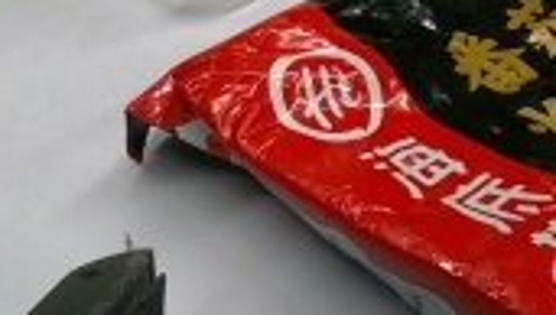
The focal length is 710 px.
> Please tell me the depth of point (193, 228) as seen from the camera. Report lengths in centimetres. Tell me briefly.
17.4 cm.
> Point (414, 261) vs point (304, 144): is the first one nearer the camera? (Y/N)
Y
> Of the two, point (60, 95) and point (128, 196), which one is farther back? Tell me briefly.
Probably point (60, 95).
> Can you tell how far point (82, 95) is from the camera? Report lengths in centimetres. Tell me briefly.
The depth is 21.8 cm.
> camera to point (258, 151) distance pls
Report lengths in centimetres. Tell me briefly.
Point (258, 151) sits about 14.9 cm away.
